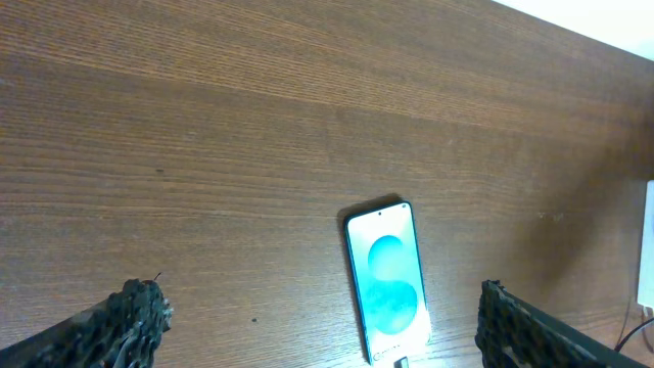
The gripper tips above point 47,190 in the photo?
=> No.
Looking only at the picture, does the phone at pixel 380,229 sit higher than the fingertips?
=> Yes.
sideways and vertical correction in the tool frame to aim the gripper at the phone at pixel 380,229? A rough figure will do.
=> Shift 0.05 meters to the right and 0.11 meters down.
